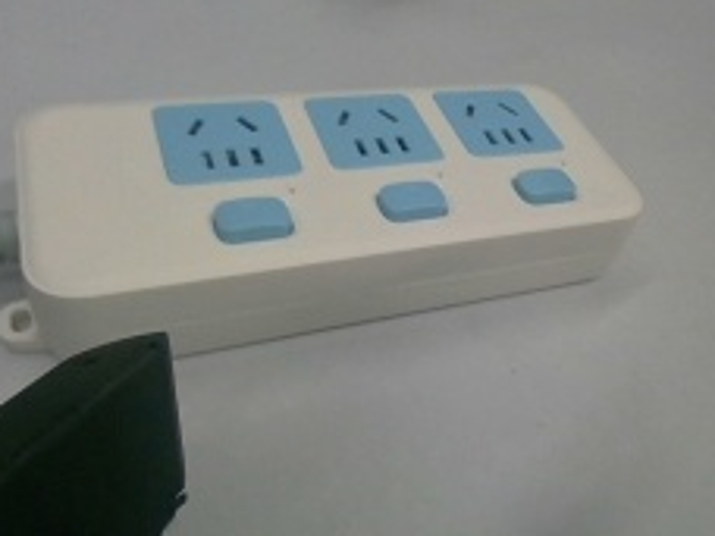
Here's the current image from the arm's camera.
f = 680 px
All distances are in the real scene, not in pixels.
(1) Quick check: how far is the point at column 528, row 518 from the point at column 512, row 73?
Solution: 205 millimeters
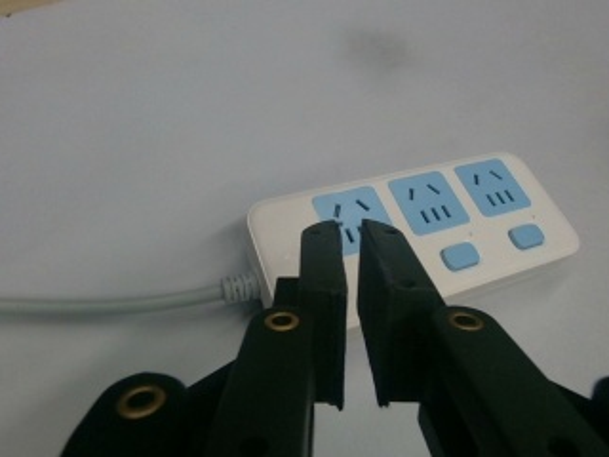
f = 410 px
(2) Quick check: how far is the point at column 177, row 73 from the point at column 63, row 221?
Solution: 124 millimeters
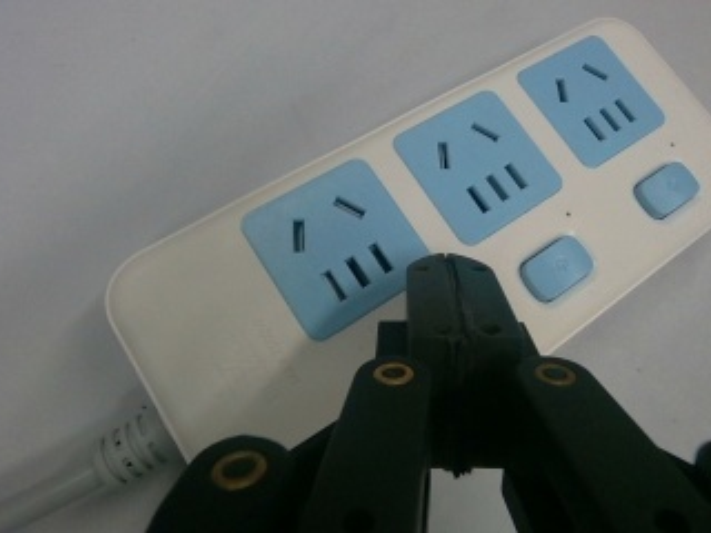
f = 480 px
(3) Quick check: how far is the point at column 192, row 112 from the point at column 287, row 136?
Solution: 30 millimeters
